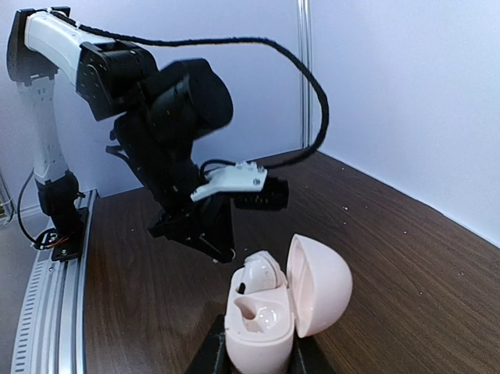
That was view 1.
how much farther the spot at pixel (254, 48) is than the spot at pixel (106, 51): 20.4 inches
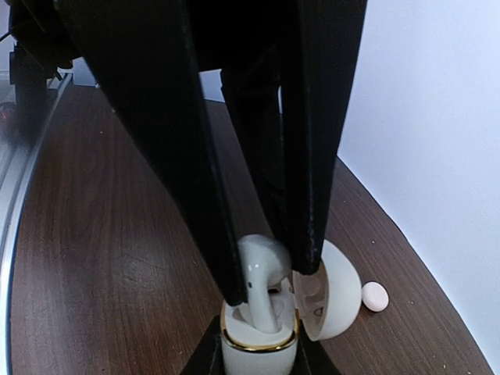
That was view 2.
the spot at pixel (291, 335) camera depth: 2.6 inches
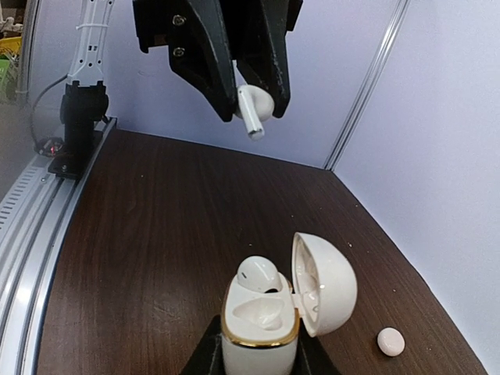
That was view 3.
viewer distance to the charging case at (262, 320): 2.7 inches
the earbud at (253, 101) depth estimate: 3.8 inches
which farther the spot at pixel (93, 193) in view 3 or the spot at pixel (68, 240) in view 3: The spot at pixel (93, 193) in view 3
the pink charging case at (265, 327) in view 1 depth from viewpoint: 2.7 inches
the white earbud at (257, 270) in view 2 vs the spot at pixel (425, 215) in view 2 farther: The spot at pixel (425, 215) in view 2
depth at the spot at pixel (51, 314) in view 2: 7.1 inches
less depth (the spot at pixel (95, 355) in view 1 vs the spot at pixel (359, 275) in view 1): The spot at pixel (95, 355) in view 1
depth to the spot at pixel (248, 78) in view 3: 5.5 inches
